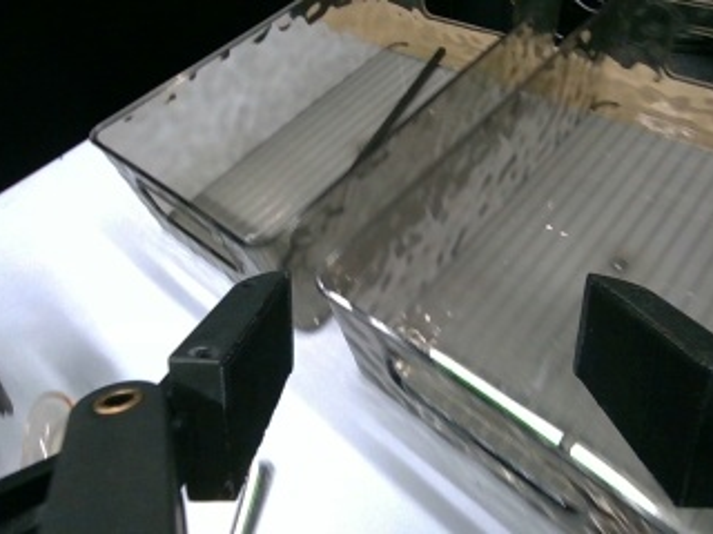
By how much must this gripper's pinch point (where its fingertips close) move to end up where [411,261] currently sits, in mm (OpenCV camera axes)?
(11, -9, 124)

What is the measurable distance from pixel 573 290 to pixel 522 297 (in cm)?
2.6

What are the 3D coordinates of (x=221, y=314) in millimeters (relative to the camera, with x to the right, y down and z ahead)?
(-22, 8, 82)

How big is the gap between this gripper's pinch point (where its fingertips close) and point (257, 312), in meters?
0.044

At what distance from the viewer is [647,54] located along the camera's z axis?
0.284 metres

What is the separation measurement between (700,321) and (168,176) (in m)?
0.318

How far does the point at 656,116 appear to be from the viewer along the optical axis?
0.300 m

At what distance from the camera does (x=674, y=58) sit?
277 mm

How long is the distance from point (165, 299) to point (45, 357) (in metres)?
0.074

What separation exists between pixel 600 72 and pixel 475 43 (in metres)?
0.101

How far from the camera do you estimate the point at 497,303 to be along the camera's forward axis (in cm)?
24.9

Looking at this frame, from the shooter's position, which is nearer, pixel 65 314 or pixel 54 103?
pixel 65 314

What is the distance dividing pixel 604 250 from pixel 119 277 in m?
0.293

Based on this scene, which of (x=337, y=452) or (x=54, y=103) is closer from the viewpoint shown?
(x=337, y=452)

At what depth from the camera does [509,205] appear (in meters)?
0.287

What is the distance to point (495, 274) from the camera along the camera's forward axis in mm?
260

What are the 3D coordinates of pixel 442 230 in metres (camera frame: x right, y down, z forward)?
(0.044, -0.019, 0.246)

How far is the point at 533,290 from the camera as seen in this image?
0.249 meters

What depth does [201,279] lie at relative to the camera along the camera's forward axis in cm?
30.3

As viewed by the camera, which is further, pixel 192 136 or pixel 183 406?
pixel 192 136

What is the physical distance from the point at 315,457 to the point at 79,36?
553mm

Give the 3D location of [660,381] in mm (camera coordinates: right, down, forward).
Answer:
(49, 18, 74)

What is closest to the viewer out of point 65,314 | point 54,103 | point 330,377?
point 330,377

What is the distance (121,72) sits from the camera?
1.977ft

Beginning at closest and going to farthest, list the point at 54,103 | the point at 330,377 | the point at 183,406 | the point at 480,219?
the point at 183,406 < the point at 330,377 < the point at 480,219 < the point at 54,103

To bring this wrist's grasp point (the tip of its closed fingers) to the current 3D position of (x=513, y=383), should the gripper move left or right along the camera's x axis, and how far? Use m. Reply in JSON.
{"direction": "right", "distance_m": 0.057}

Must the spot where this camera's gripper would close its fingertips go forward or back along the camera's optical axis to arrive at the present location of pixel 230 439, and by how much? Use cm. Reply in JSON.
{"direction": "back", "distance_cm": 4.0}
